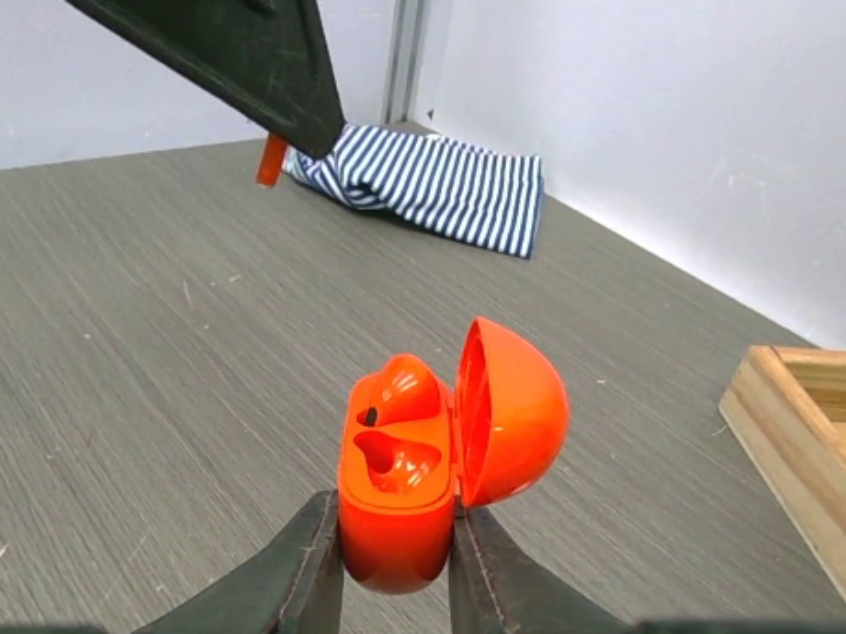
How far should the jaws open to grab the orange charging case? Answer in inches. Leave out the unit. 1.9
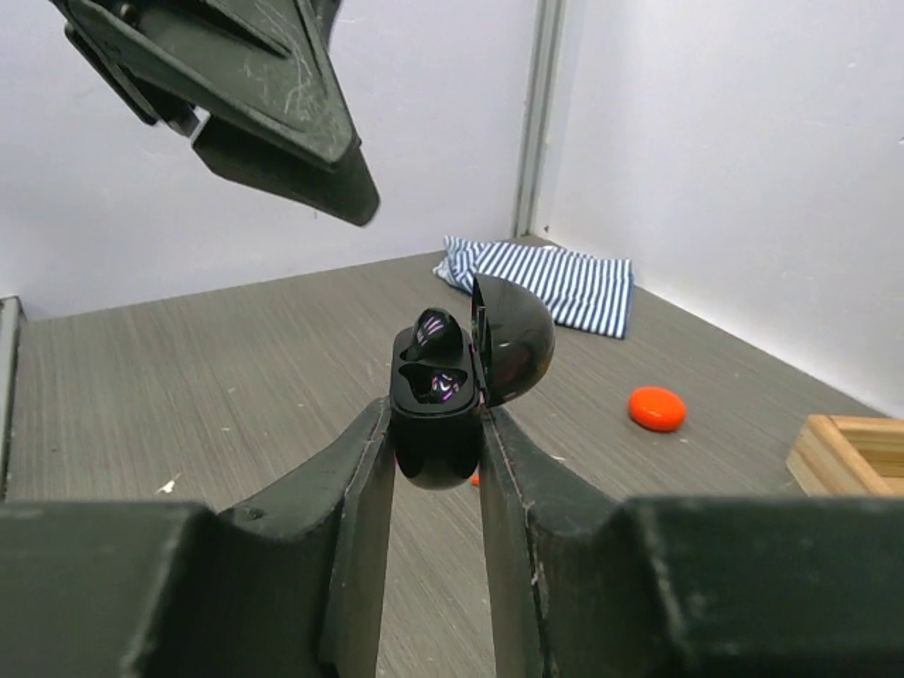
How far should the jaws open to grab the orange puck seen at (654, 406)? Answer in inches. Leave out the unit. 1.9
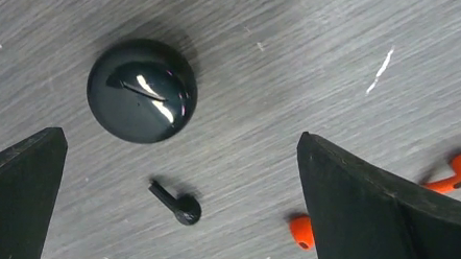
How far should the jaws open to grab the glossy black puck seen at (142, 88)? Answer in inches. Leave out the unit. 1.8
